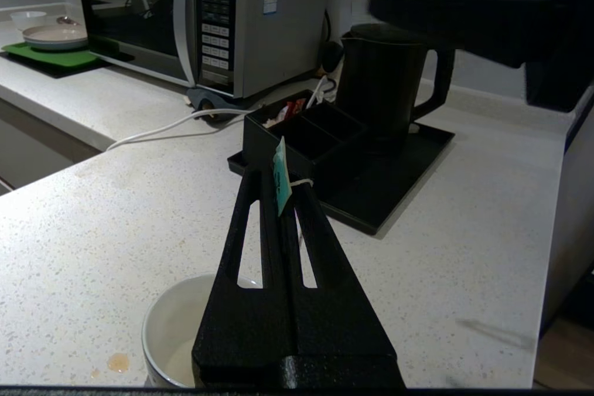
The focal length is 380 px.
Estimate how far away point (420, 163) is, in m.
0.605
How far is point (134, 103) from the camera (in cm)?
77.6
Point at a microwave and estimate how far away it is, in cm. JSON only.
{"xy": [214, 31], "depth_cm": 68.3}
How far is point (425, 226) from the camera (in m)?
0.487
